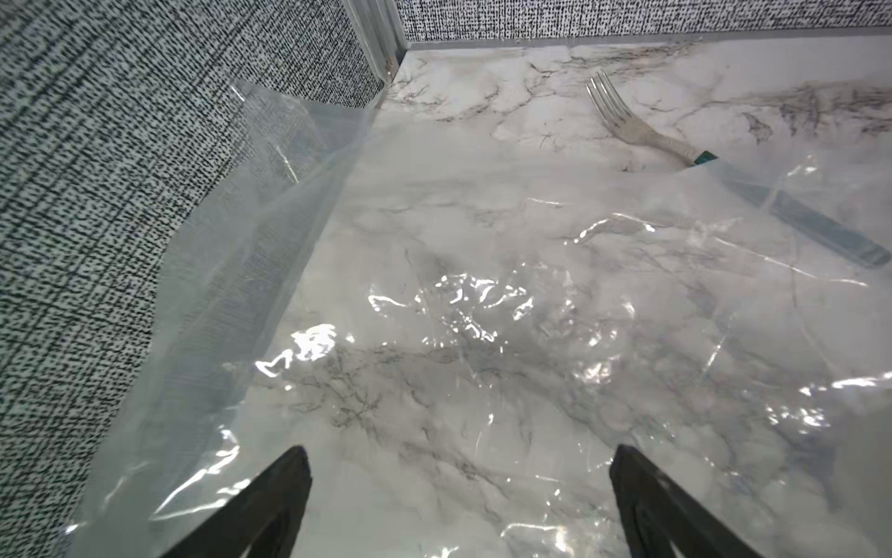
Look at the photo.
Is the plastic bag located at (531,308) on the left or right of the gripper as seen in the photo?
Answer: right
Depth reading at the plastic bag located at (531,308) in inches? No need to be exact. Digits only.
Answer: 8
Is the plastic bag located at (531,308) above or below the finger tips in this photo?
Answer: above
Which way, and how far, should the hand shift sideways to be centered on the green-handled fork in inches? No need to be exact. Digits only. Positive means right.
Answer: 6
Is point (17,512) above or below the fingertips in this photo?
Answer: below
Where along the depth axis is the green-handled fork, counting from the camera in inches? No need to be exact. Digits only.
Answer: 10
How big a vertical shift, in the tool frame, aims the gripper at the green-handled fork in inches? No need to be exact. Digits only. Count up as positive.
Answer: 3
